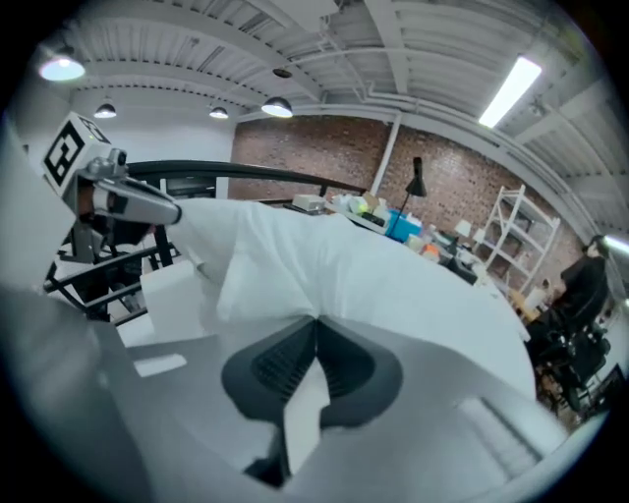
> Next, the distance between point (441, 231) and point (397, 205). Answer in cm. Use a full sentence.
As the crow flies, point (441, 231) to point (397, 205) is 89.5 centimeters.
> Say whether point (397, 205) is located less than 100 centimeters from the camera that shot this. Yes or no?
no
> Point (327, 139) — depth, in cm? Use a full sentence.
The distance from the camera to point (327, 139) is 285.1 centimeters.
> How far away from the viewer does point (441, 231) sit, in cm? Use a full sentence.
From the viewpoint of this photo, point (441, 231) is 190.4 centimeters away.
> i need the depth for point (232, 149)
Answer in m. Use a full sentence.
Measured from the camera, point (232, 149) is 4.711 meters away.
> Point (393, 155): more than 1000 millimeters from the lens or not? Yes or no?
yes
